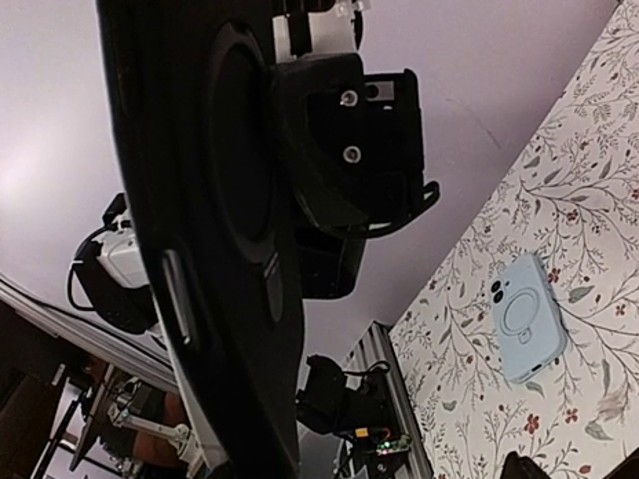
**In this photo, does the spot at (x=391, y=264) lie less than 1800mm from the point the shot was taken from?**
Yes.

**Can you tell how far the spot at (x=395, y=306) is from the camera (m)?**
~0.814m.

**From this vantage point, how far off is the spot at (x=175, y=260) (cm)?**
~7.3cm.

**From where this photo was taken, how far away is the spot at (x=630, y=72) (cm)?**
~47.7cm.

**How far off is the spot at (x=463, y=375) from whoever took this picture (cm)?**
~51.6cm.

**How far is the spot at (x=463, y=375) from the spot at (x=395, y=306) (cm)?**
~30.3cm.

